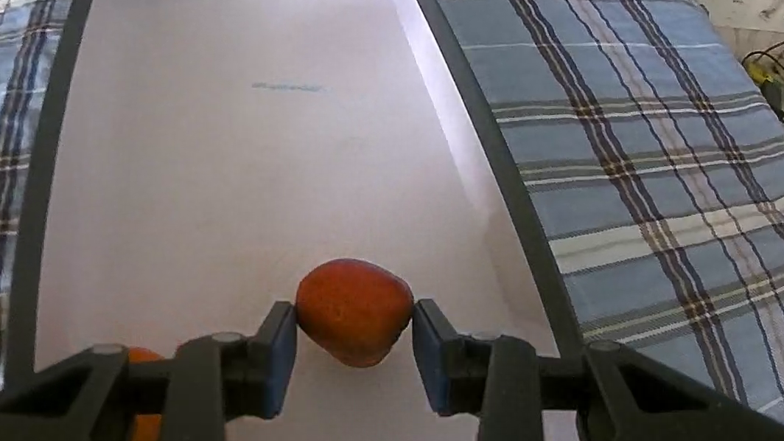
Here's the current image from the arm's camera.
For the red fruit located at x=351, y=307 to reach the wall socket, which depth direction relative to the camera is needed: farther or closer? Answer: farther
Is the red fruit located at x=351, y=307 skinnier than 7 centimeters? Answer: Yes
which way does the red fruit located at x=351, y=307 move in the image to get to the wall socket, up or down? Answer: up
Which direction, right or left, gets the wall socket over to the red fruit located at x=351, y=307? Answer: left
